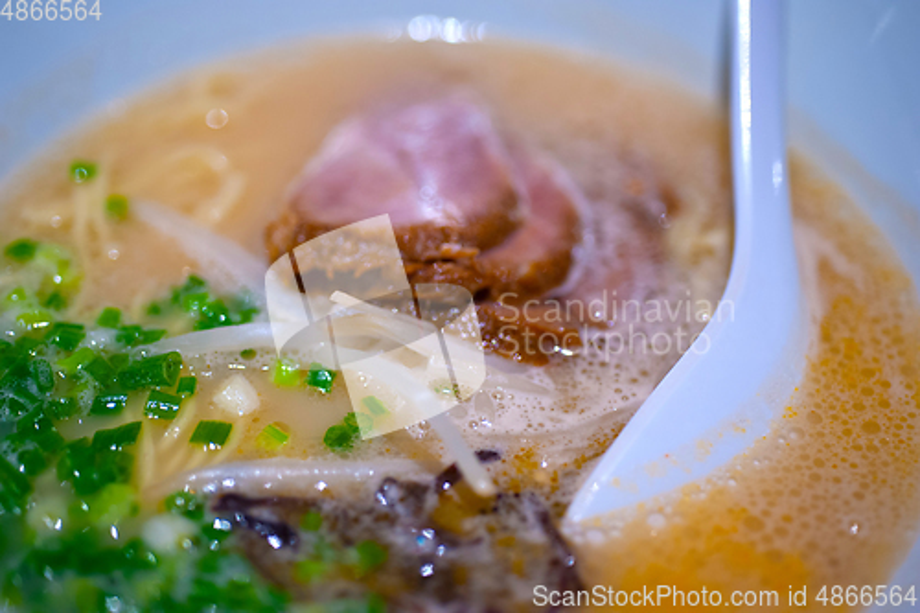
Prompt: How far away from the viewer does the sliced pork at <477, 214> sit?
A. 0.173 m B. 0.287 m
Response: A

